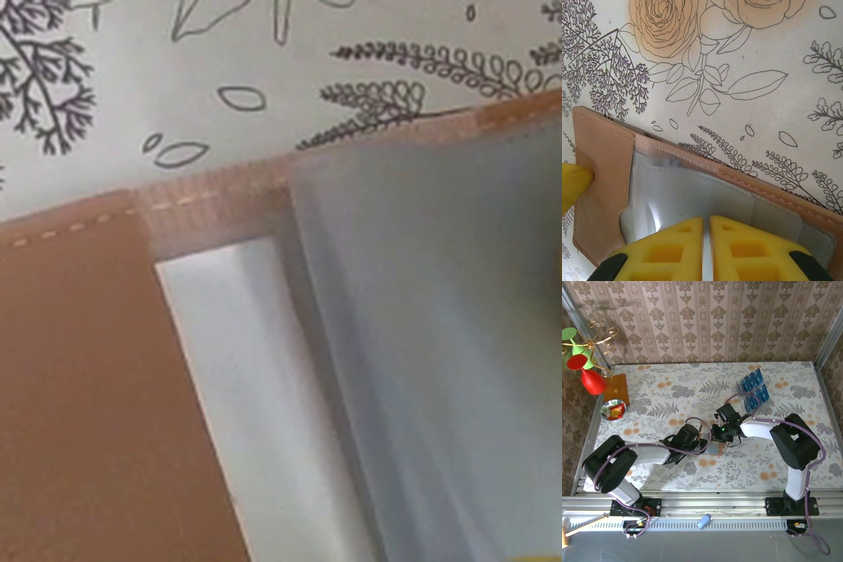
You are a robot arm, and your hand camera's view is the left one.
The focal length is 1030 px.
> Which one's nearer, the spot at pixel <59, 502> or the spot at pixel <537, 74>?
the spot at pixel <59, 502>
> What distance separates the spot at pixel <59, 502> from the spot at pixel <537, 74>?
~0.077 metres
> What distance separates the spot at pixel <35, 315> from the camera?
~0.108 metres
> What distance separates the spot at pixel <392, 209> from the spot at pixel <272, 1>?
~0.029 metres
